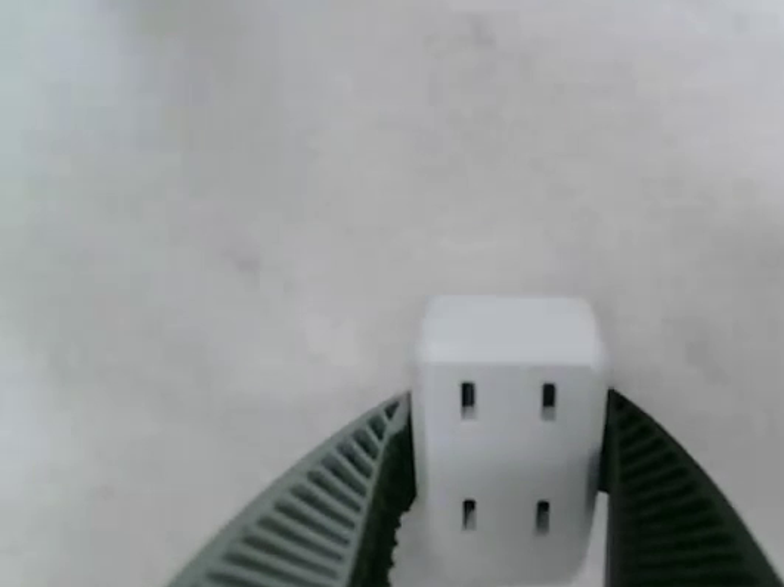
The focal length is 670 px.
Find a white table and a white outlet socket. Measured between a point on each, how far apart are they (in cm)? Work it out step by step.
White table: pixel (222, 162), depth ≈ 10.1 cm
White outlet socket: pixel (511, 362), depth ≈ 9.9 cm
Gap across the image ≈ 5.2 cm
Depth gap = 10.1 − 9.9 = 0.2 cm
Total distance = √(gap across the image² + depth gap²) = √(5.2² + 0.2²) = 5.2 cm
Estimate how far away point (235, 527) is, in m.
0.092
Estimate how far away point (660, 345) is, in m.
0.114
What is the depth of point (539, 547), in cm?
11.3
